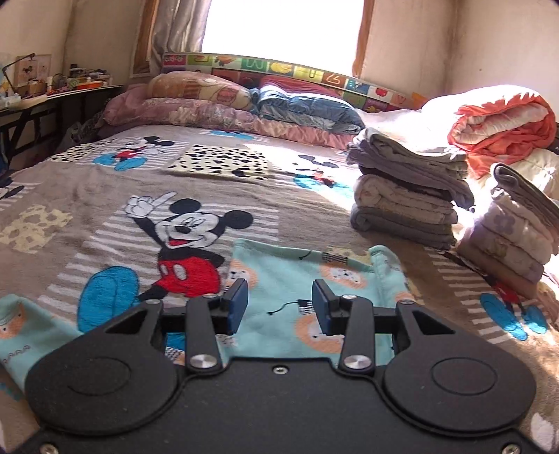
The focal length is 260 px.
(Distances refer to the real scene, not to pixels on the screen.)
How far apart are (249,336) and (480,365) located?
0.222 m

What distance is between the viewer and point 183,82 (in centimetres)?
114.1

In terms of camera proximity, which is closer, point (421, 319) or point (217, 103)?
point (421, 319)

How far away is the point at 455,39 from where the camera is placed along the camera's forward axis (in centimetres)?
129.0

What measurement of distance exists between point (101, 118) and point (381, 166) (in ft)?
4.657

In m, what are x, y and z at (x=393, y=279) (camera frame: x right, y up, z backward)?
(0.147, -0.071, -0.312)

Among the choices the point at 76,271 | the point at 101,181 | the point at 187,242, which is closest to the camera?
the point at 76,271

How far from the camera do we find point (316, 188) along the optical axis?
66.6 cm

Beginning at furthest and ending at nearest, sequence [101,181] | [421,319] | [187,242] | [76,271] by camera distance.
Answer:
1. [101,181]
2. [187,242]
3. [76,271]
4. [421,319]

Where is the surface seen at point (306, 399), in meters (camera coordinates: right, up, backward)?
(0.005, -0.037, -0.046)

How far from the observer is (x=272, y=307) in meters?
0.278

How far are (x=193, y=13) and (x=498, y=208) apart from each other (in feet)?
5.898

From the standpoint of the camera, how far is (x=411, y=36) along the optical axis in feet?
4.417

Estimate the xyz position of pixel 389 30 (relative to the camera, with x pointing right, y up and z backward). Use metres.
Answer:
(0.760, 1.369, -1.333)

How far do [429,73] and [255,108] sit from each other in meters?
1.407

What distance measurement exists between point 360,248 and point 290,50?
5.029 ft

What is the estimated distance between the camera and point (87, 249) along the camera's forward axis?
0.983 ft

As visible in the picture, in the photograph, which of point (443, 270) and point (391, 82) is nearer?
point (443, 270)

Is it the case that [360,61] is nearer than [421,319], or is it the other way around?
[421,319]

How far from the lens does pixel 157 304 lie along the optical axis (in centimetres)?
8.8

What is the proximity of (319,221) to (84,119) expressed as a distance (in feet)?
6.501

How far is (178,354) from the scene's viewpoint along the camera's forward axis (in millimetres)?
208

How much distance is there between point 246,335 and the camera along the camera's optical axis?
239 mm
